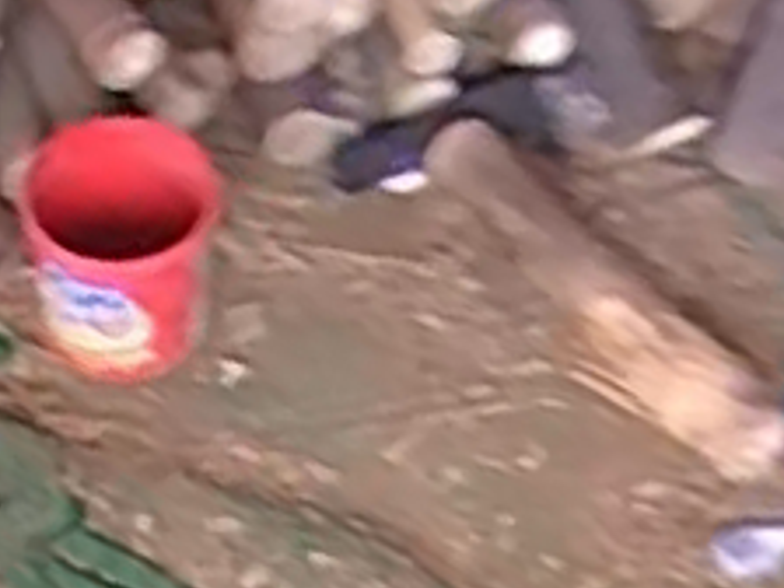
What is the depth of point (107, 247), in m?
1.45
